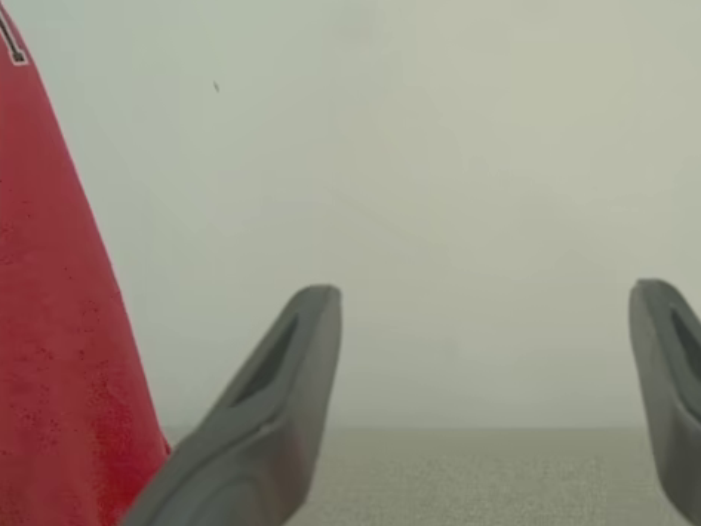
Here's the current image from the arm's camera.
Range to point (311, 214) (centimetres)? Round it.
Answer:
About 66cm.
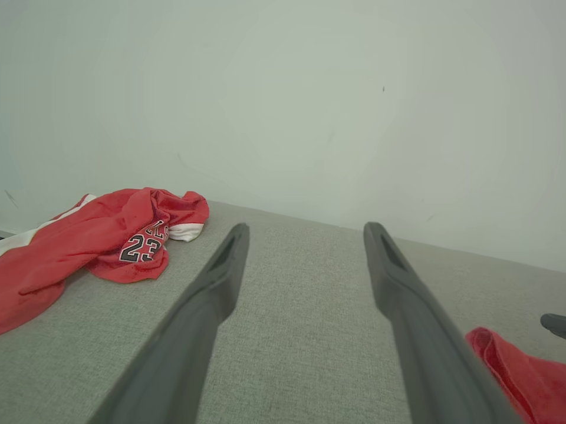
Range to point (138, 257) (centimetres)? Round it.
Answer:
About 31cm.
